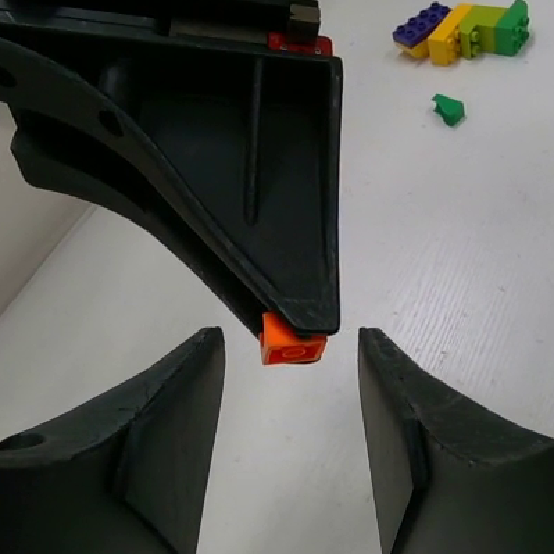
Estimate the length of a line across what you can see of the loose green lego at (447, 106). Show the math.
Real span ≈ 3.7 cm
Endpoints: (435, 94), (461, 120)
Apparent span = √((461 - 435)² + (120 - 94)²) = 37 px
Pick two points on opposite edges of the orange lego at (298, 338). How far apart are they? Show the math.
Real span ≈ 1.7 cm
Endpoints: (260, 338), (326, 338)
Apparent span = 326 - 260 = 66 px
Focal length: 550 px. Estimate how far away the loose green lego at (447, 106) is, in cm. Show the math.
Distance from the camera = focal length · real span / apparent span = 550 · 3.7 / 37 = 55.0 cm
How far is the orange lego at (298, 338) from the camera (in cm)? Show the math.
Distance from the camera = focal length · real span / apparent span = 550 · 1.7 / 66 = 14.2 cm
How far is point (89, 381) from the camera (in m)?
0.487
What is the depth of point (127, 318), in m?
0.516
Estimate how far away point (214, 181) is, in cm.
15.1
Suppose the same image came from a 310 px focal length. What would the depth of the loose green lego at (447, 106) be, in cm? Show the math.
Distance from the camera = focal length · real span / apparent span = 310 · 3.7 / 37 = 31.0 cm
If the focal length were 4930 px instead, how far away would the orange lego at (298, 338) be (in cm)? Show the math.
Distance from the camera = focal length · real span / apparent span = 4930 · 1.7 / 66 = 127.0 cm
